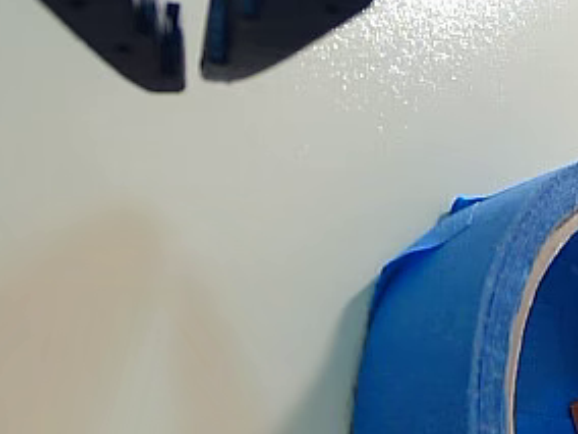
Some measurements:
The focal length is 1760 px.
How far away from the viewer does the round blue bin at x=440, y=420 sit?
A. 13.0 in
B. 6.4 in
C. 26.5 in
B.
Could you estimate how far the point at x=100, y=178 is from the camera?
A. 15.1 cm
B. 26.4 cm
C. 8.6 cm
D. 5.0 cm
A.
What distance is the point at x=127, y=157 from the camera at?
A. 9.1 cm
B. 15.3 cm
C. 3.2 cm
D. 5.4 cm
B.
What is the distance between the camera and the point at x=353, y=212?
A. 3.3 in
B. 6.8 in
B.
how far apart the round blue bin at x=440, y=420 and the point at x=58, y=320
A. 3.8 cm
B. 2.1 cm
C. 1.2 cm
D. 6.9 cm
A.
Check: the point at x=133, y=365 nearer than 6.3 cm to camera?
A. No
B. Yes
A.
